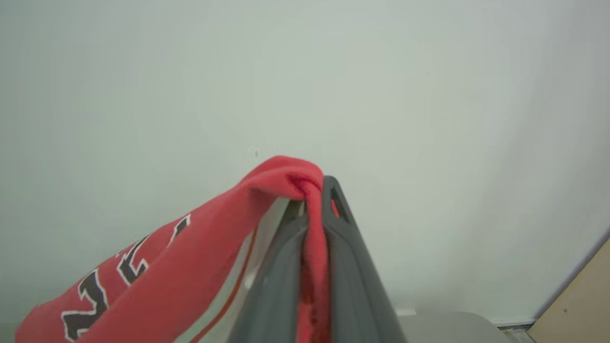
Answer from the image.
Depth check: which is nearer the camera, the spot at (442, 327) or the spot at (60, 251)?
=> the spot at (60, 251)
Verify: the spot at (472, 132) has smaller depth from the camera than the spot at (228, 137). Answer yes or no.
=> no
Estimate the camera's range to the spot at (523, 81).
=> 0.525 meters
